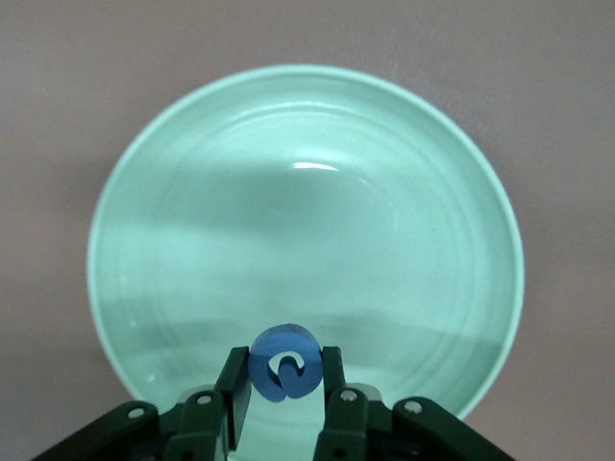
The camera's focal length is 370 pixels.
Q: The point at <584, 70> is how far from the camera?
A: 165 millimeters
Q: From where this photo was taken, how far away is the point at <378, 295>?
A: 189 millimeters
Q: Give an estimate of the distance between the point at <364, 167> and the point at <525, 376>.
A: 142 millimeters
Q: Report the depth value at the point at <45, 441>.
A: 223 millimeters
Q: Guess how far the point at <364, 167> is from the lens.
A: 176 millimeters
